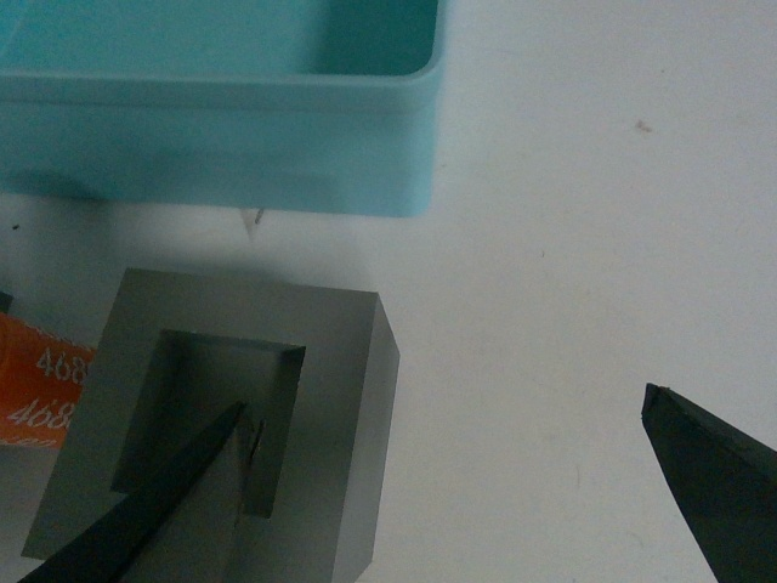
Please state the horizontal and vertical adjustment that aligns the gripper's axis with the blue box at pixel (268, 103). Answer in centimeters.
left: 5.0 / up: 4.4
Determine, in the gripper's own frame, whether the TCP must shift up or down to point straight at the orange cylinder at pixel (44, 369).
down
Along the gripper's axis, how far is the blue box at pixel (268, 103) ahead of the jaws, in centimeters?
10.3
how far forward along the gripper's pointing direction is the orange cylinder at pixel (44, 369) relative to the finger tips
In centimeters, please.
6.2
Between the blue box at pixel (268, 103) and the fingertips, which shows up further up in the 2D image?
The blue box at pixel (268, 103)
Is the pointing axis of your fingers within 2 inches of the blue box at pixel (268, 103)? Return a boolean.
False
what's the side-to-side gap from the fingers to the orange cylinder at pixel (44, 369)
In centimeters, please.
left: 13.4
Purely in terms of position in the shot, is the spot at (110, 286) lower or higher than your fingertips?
Higher
